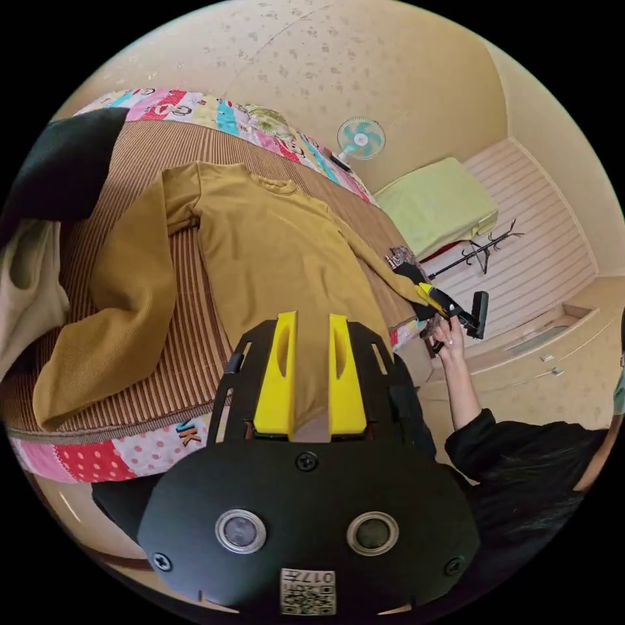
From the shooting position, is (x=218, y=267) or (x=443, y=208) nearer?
(x=218, y=267)

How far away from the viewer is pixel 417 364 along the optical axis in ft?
6.515

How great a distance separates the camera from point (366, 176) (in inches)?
66.63

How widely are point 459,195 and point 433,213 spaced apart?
44.2 centimetres

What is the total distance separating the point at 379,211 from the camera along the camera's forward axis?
3.805 ft

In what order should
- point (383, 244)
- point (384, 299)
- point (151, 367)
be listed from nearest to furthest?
point (151, 367) → point (384, 299) → point (383, 244)

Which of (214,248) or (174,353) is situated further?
(214,248)

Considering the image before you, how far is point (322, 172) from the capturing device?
0.828 m

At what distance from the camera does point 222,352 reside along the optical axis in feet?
0.734

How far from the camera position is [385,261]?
805mm

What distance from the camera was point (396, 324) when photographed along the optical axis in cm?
60.7

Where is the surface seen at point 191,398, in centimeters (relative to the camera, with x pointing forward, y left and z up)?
(17.5, 14.4, -9.1)

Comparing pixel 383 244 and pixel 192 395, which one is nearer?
pixel 192 395

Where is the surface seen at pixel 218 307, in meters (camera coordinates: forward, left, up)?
(0.236, 0.134, 0.017)

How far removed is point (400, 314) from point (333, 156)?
138.1cm

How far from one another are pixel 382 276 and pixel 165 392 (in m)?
0.708

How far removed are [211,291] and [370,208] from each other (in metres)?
1.200

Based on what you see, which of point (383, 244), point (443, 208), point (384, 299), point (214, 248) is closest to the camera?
point (214, 248)

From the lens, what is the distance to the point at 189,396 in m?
0.175

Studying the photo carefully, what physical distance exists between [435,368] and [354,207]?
2327mm

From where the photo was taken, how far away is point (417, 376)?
1.910m

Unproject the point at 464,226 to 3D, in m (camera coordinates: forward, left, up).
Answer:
(1.512, -1.686, 1.052)

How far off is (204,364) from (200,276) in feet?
0.432
